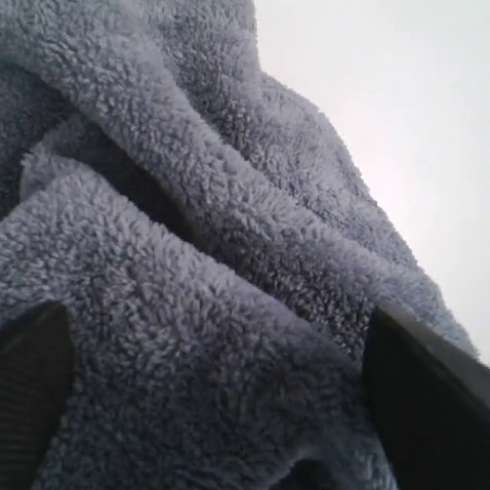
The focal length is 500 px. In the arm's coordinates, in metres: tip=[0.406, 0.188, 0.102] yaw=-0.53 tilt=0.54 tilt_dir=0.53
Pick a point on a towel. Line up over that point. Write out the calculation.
Towel: pixel (136, 179)
Spot straight below the gripper: (219, 367)
Gap right in the image ~ -0.016 m
Gap up in the image ~ 0.050 m
Image right, in the arm's axes = (cos(yaw), sin(yaw)) = (cos(-0.53), sin(-0.53)) = (0.863, -0.506)
Image up, in the arm's axes = (-sin(yaw), cos(yaw)) = (0.506, 0.863)
Move = gap right * image right + gap up * image up = -0.016 * (0.863, -0.506) + 0.050 * (0.506, 0.863) = (0.011, 0.051) m
Goal = tip + move = (0.406, 0.188) + (0.011, 0.051) = (0.417, 0.239) m
Distance to move = sqrt(0.011**2 + 0.051**2) = 0.052 m
Lined up before the move (within 0.02 m)? 0.052 >= 0.02, so no
